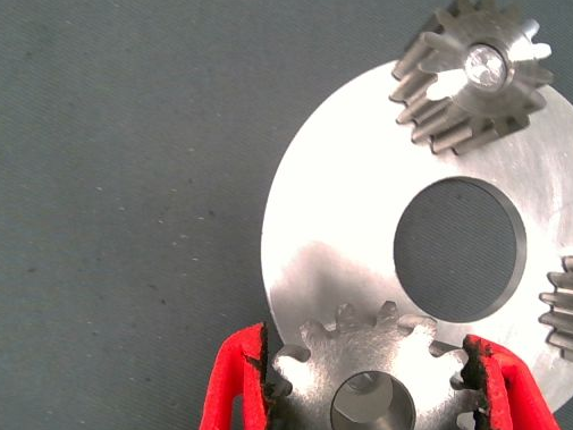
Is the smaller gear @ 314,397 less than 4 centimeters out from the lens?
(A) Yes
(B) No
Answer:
(B)
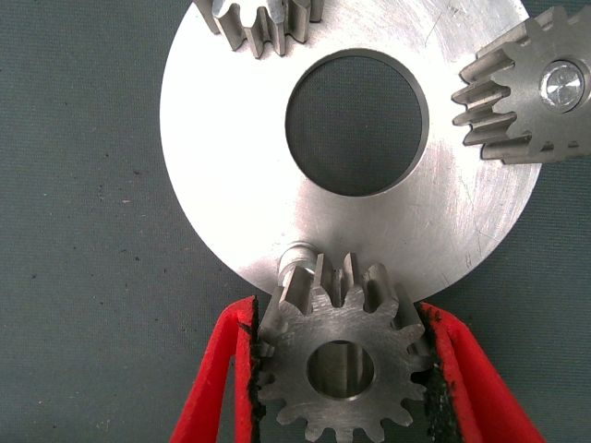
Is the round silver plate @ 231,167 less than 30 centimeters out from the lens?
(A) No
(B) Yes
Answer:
(B)
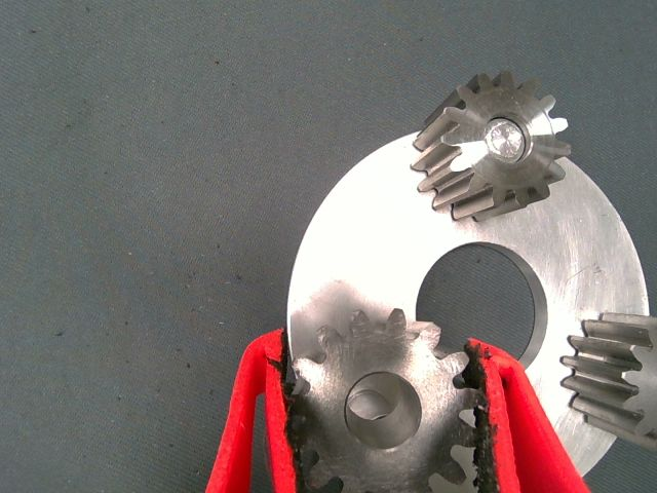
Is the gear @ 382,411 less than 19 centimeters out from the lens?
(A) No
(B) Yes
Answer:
(B)
